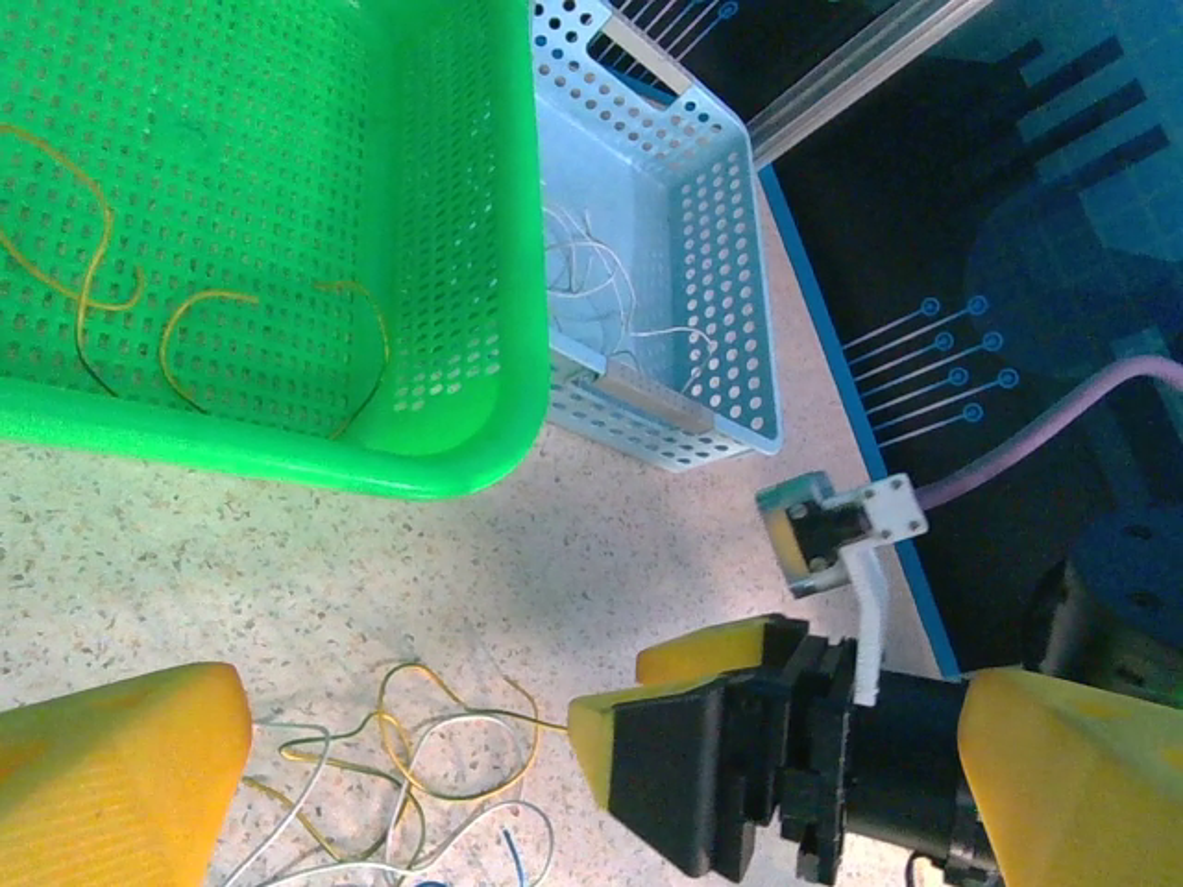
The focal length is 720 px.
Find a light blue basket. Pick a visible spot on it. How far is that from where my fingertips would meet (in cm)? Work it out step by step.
Where the fingertips would meet: at (601, 706), depth ≈ 9.3 cm
Light blue basket: at (658, 180), depth ≈ 59.4 cm
Forward = object depth − fingertip depth = 59.4 − 9.3 = 50.1 cm
Right of the fingertips ≈ 5.5 cm
Down from the fingertips ≈ -25.1 cm
Total distance = √(forward² + right² + down²) = √(50.1² + 5.5² + (-25.1)²) = 56.3 cm
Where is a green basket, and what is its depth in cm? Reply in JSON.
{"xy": [285, 148], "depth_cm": 36.7}
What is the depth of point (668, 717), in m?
0.224
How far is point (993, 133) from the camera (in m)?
0.647
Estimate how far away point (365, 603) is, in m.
0.318
